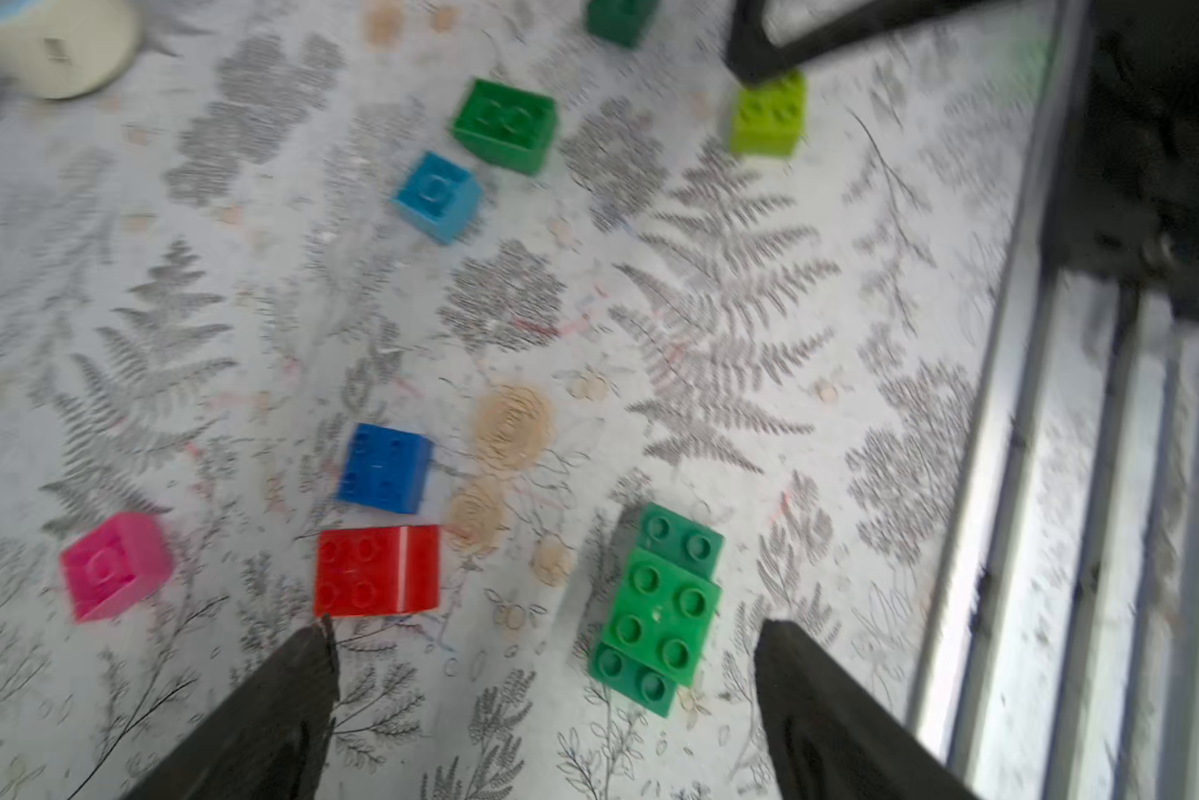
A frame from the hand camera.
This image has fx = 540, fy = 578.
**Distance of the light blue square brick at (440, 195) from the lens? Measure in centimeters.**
The light blue square brick at (440, 195) sits about 27.0 cm away.

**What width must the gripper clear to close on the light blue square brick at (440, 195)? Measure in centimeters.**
It measures about 3.7 cm.

